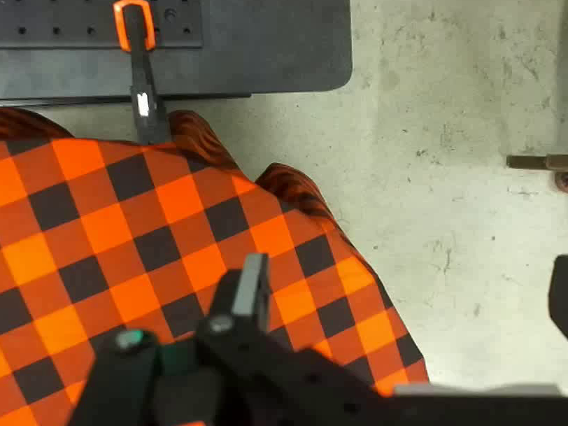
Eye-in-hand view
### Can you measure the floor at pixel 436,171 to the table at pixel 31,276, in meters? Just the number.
1.16

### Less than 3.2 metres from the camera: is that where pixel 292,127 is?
Yep

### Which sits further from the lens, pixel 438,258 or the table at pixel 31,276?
pixel 438,258

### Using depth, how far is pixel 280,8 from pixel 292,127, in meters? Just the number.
0.80

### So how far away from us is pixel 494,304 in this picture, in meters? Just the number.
1.53

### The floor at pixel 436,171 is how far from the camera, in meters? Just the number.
1.45

